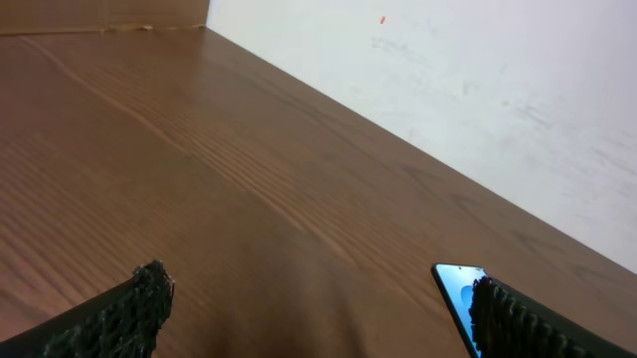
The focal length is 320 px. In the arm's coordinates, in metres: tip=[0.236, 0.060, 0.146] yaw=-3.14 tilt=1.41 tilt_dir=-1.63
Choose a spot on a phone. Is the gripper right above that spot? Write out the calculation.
Phone: at (454, 276)
Spot straight below the gripper: below the picture
Gap right in the picture ≈ 0.212 m
Gap up in the picture ≈ 0.164 m
Picture right, in the arm's axes = (cos(yaw), sin(yaw)) = (cos(-3.14), sin(-3.14)) = (-1.000, -0.002)
Picture up, in the arm's axes = (-sin(yaw), cos(yaw)) = (0.002, -1.000)
Move = gap right × picture right + gap up × picture up = 0.212 × (-1.000, -0.002) + 0.164 × (0.002, -1.000) = (-0.212, -0.164) m
Target = tip + move = (0.236, 0.060) + (-0.212, -0.164) = (0.024, -0.104) m
Length of the move = √((-0.212)² + (-0.164)²) = 0.268 m
Lined up (within 0.02 m)? 0.268 ≥ 0.02, so no
